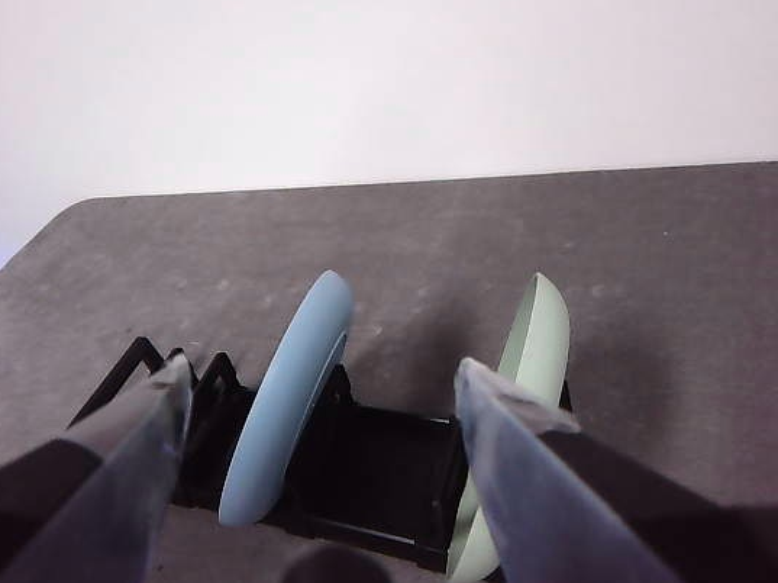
The lateral shift required before the jaws line up with the rack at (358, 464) is 1.1 in to the right.
The gripper is lined up with the blue plate at (287, 408) once it moves 0.9 in to the left and 6.4 in down.
Only counting the approach direction, the blue plate at (287, 408) is forward of the fingertip plane by 8.9 in.
The forward distance from the fingertips along the gripper's pointing direction to the green plate at (545, 344) is 7.5 in.
Ignoring sideways offset, the rack is ahead of the fingertips along the gripper's axis by 12.7 in.
